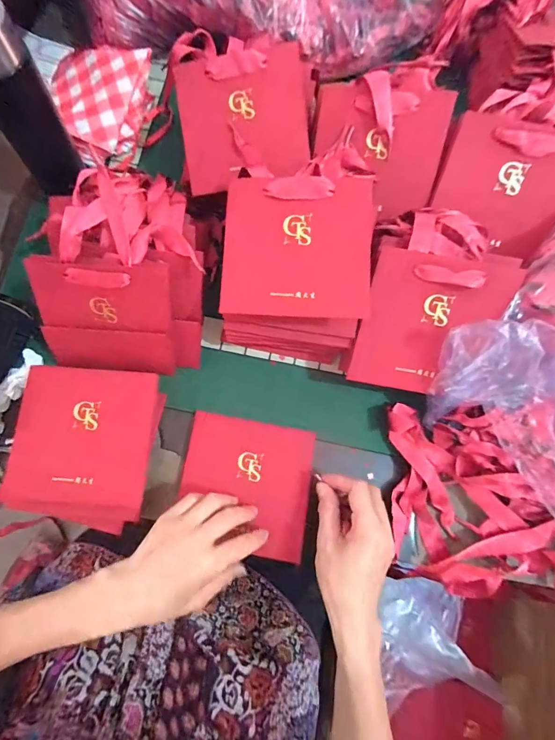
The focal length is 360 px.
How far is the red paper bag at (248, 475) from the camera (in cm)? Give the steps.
Opposite edges: (282, 426), (257, 556)
Physical size ≈ 14.4 cm
Size in pixels = √((282 − 257)² + (556 − 426)²) = 132 px
Depth = focal length × physical size ÷ size in pixels = 360 × 14.4 ÷ 132 = 39.3 cm
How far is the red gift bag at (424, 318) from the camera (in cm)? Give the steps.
Opposite edges: (346, 377), (520, 261)
Physical size ≈ 21.4 cm
Size in pixels = √((520 − 346)² + (377 − 261)²) = 209 px
Depth = focal length × physical size ÷ size in pixels = 360 × 21.4 ÷ 209 = 36.9 cm
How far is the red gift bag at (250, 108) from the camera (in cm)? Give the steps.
Opposite edges: (201, 30), (201, 196)
Physical size ≈ 18.9 cm
Size in pixels = 196 − 30 = 166 px
Depth = focal length × physical size ÷ size in pixels = 360 × 18.9 ÷ 166 = 41.0 cm
